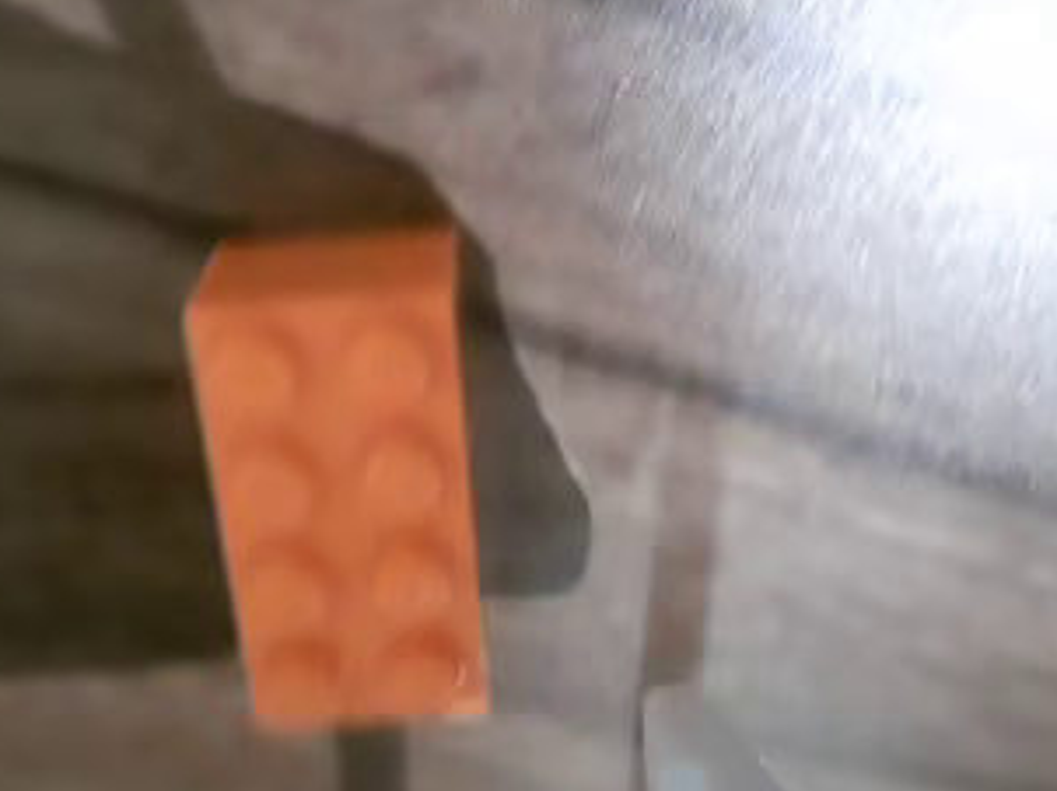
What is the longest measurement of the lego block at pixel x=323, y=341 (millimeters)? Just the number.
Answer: 40
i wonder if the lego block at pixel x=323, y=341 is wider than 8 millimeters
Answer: yes
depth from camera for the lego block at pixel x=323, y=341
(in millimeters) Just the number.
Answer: 91
